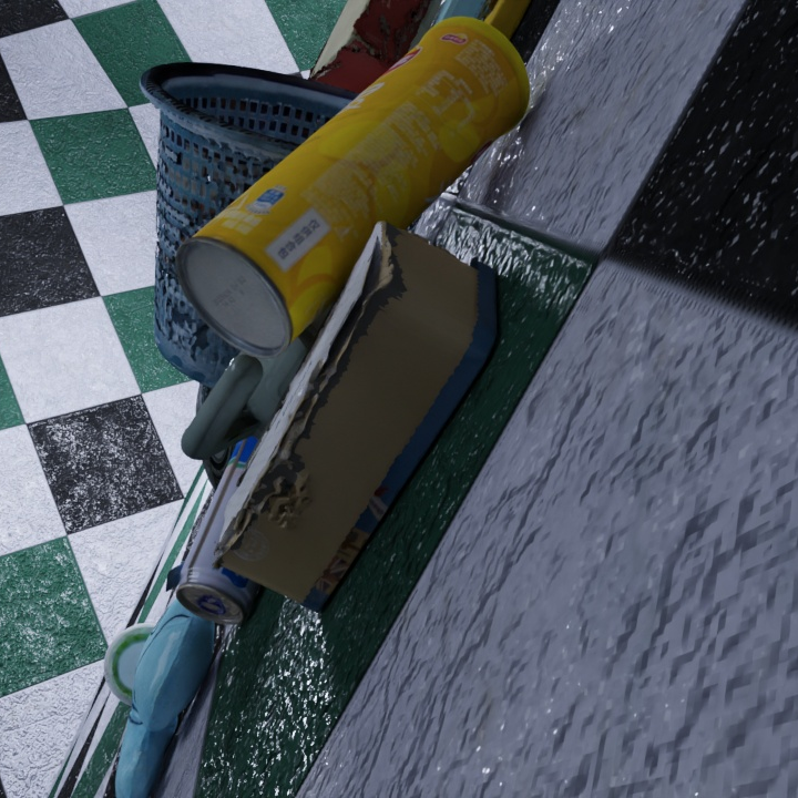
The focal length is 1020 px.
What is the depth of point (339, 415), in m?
0.426
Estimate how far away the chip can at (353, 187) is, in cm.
51.7
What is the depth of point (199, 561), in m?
0.685
